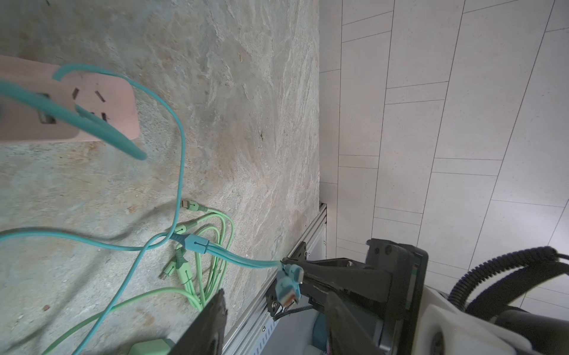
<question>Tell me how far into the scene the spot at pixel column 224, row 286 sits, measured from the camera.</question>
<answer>About 31.6 cm from the camera.</answer>
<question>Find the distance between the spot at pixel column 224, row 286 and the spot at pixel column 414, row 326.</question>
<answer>About 25.6 cm, straight-line.</answer>
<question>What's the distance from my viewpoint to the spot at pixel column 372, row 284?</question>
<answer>Depth: 15.1 cm.</answer>
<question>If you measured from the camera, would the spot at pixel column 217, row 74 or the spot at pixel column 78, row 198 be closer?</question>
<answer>Closer: the spot at pixel column 78, row 198</answer>
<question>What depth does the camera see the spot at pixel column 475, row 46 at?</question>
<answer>43.0 cm from the camera.</answer>
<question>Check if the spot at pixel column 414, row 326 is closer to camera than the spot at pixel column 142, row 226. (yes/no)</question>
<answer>yes</answer>
